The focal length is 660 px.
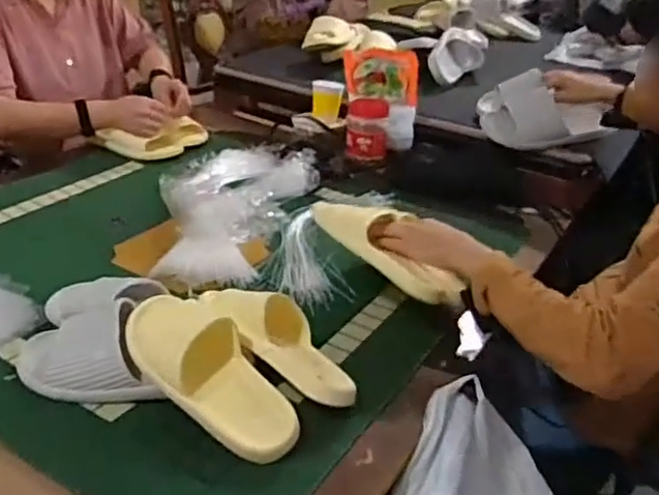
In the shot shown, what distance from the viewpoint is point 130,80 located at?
183.0 centimetres

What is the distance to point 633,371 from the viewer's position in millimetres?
783

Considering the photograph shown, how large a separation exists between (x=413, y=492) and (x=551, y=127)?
910 mm

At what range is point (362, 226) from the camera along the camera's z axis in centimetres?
94.9

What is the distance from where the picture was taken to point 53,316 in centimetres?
91.9

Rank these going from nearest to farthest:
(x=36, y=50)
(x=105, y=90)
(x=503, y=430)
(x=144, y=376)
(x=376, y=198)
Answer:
(x=144, y=376), (x=503, y=430), (x=376, y=198), (x=36, y=50), (x=105, y=90)

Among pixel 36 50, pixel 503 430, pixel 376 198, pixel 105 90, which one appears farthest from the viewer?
pixel 105 90

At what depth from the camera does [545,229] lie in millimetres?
1324

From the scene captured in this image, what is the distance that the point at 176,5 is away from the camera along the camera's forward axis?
8.859 ft

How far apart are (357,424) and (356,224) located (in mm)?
286

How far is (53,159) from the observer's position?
1587mm

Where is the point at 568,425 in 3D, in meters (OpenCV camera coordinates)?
(0.395, 0.293, 1.091)

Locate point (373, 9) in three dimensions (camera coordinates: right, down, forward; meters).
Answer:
(0.149, -0.793, 2.206)

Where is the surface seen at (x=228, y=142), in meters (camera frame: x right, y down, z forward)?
(-0.252, -0.261, 1.642)

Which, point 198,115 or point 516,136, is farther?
point 198,115

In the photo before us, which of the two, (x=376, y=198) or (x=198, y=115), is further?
(x=198, y=115)

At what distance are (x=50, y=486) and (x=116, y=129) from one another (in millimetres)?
995

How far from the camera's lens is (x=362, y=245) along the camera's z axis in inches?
36.74

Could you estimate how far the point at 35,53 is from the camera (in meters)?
1.534

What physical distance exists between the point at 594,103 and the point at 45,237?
118.2 cm

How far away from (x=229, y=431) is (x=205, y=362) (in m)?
0.083

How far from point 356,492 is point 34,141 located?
1236mm

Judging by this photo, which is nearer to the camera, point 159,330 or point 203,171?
point 159,330
